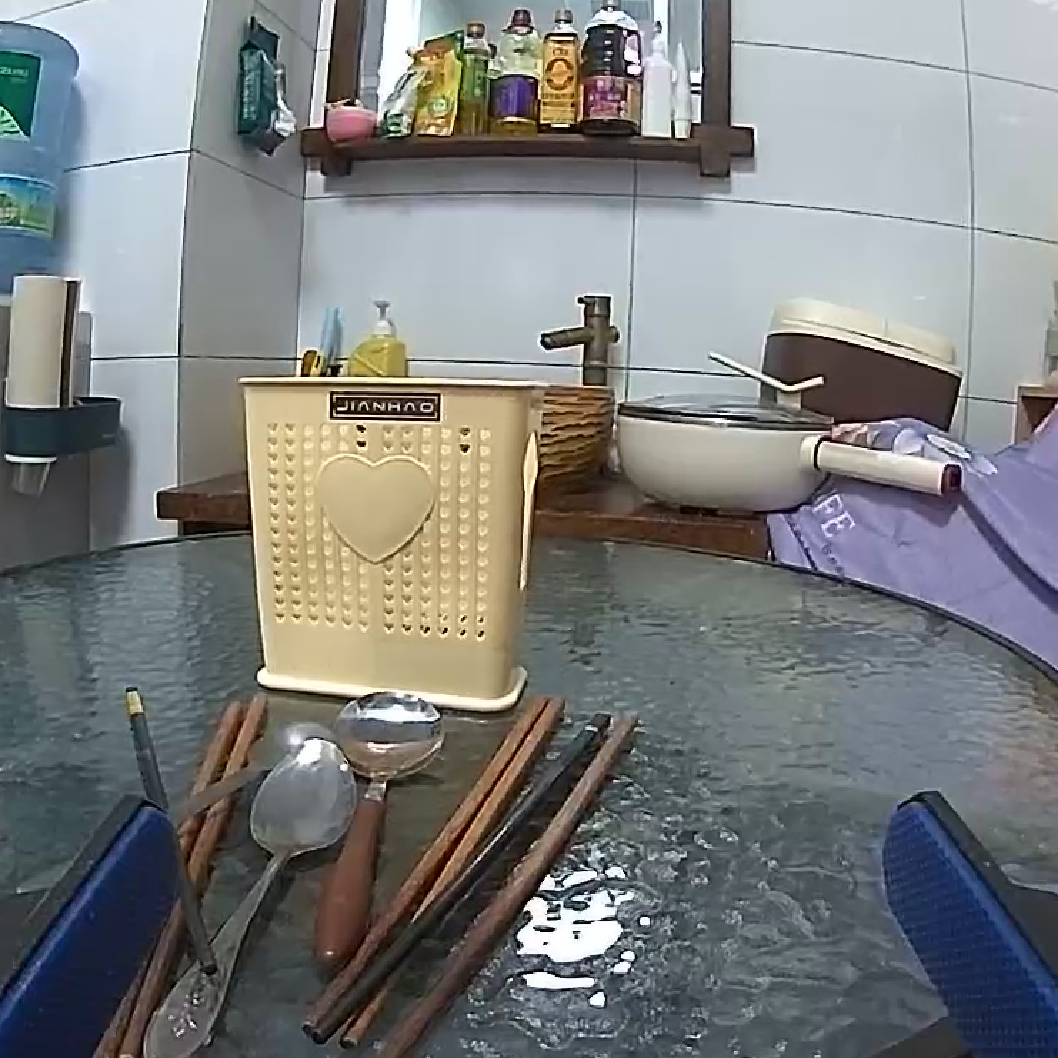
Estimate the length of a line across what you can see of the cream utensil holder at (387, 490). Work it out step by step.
True size ~ 13.4 cm
Edge pixels: (254, 538), (527, 548)
Size in the image = sqrt((527 - 254)**2 + (548 - 538)**2) = 273 px
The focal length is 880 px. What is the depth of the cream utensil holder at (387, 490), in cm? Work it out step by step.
Depth = focal length * true size / size in the image = 880 * 13.4 / 273 = 43.2 cm
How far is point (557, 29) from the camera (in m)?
1.300
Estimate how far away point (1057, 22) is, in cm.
119.6
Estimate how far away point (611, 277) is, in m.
1.430
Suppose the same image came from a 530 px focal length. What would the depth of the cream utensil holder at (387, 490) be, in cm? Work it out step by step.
Depth = focal length * true size / size in the image = 530 * 13.4 / 273 = 26.0 cm
